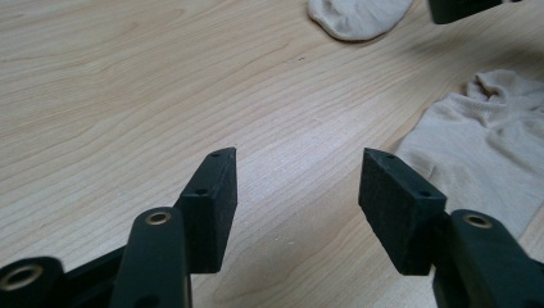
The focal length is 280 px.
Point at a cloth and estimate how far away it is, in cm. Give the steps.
Position in the image: (354, 19)
Opposite edges: (316, 20), (398, 20)
Size in pixels = 398 - 316 = 82 px
True size ≈ 7.5 cm
Depth = focal length × true size / size in pixels = 280 × 7.5 / 82 = 25.6 cm
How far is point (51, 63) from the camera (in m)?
0.203
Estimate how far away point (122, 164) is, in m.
0.161
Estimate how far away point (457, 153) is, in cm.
16.9
